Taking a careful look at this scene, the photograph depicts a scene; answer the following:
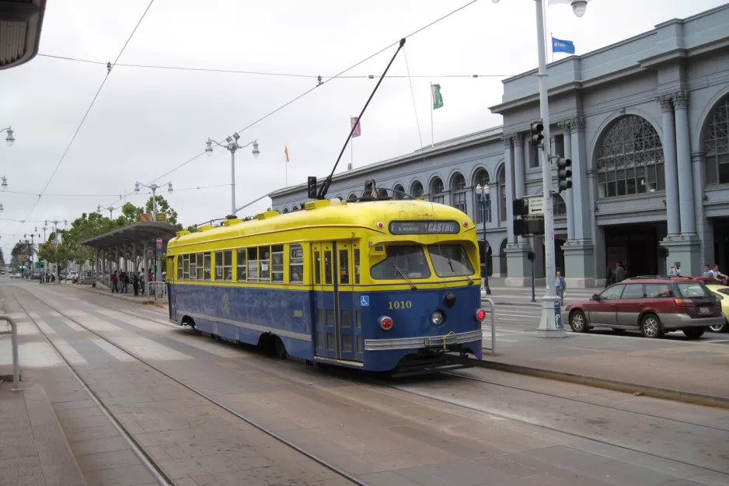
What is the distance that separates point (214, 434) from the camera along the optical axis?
834 centimetres

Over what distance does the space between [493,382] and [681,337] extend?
909 cm

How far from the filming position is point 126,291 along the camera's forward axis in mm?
54938

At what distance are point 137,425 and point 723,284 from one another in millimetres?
19739

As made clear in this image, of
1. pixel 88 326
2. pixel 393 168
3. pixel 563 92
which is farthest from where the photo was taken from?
pixel 393 168

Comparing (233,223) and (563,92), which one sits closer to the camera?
(233,223)

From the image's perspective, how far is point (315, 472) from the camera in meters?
6.76

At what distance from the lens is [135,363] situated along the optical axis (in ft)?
48.5

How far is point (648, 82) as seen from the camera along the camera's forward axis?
41.9 meters

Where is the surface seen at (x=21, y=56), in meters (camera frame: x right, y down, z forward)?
(-3.45, -1.87, 6.80)

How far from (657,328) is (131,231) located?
30988 millimetres

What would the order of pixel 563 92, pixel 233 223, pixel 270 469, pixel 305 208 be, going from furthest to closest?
pixel 563 92
pixel 233 223
pixel 305 208
pixel 270 469

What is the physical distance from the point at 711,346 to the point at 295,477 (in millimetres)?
12291

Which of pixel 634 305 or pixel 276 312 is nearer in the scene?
pixel 276 312

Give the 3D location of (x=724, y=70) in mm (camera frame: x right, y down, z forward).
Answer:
(20007, -9583, 37594)

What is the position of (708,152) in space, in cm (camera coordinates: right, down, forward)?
(1983, -524, 3903)

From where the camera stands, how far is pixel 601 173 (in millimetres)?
46281

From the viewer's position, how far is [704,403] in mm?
9438

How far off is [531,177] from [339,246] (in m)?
41.5

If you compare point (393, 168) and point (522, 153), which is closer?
point (522, 153)

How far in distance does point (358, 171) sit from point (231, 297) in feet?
181

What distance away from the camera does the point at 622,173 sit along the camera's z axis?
4456 cm

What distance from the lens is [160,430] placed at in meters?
8.59
